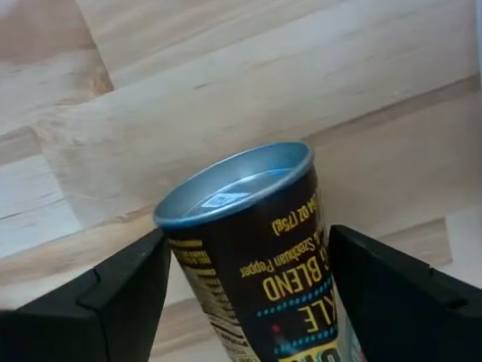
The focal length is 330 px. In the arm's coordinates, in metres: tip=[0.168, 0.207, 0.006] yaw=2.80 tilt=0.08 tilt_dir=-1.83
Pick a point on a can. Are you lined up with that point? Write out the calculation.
Can: pixel (239, 220)
Going straight down, the gripper lands at: (251, 239)
Offset right in the image ≈ -0.006 m
Offset up in the image ≈ 0.016 m
Image right, in the arm's axes = (cos(yaw), sin(yaw)) = (cos(2.80), sin(2.80)) = (-0.942, 0.335)
Image up, in the arm's axes = (-sin(yaw), cos(yaw)) = (-0.335, -0.942)
Move = offset right × image right + offset up × image up = -0.006 × (-0.942, 0.335) + 0.016 × (-0.335, -0.942) = (0.000, -0.017) m
Target = tip + move = (0.168, 0.207) + (0.000, -0.017) = (0.168, 0.190) m
Distance to move = √(0.000² + (-0.017)²) = 0.017 m
Lined up (within 0.02 m)? 0.017 < 0.02, so yes
